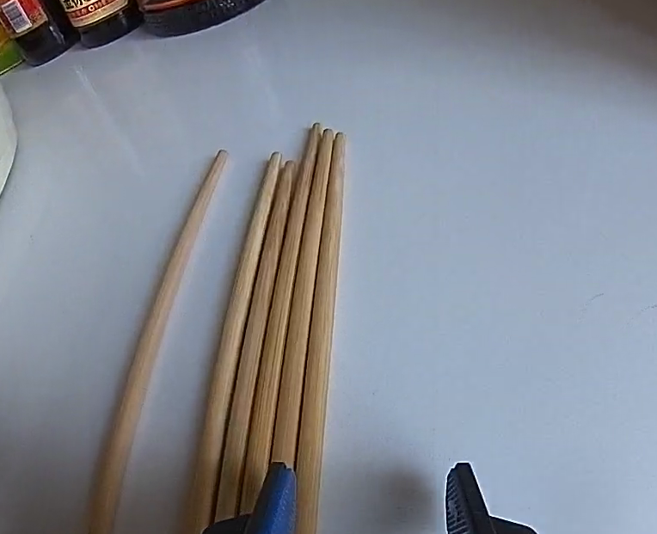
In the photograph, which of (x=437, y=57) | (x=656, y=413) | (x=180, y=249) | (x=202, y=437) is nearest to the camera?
(x=656, y=413)

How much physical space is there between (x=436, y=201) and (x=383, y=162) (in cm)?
3.0

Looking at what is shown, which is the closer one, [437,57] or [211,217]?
[211,217]

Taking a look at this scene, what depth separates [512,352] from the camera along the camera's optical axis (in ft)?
0.466

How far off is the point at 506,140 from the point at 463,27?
98 millimetres

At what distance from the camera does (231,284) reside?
0.180 m

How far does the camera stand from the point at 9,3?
328mm

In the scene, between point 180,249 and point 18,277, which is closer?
point 180,249

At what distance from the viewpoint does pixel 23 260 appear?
22.3cm

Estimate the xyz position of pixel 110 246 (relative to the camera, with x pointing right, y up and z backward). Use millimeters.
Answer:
(-91, 11, -209)

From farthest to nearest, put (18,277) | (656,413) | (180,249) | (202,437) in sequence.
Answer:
(18,277) → (180,249) → (202,437) → (656,413)

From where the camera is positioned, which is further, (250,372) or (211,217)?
(211,217)

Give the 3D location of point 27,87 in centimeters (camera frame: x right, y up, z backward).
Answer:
(-24.2, 15.5, -36.3)

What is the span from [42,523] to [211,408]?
0.244 feet

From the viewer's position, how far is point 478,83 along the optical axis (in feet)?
0.723

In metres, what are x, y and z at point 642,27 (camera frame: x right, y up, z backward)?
(0.167, 0.142, -0.236)

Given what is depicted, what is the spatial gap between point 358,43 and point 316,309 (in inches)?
6.55

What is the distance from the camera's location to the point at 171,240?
0.201m

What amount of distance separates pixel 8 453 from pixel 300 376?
0.385 feet

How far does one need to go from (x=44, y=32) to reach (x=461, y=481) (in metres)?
0.442

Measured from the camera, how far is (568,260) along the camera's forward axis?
156 millimetres

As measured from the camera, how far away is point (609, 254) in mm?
154

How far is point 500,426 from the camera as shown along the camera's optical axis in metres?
0.130
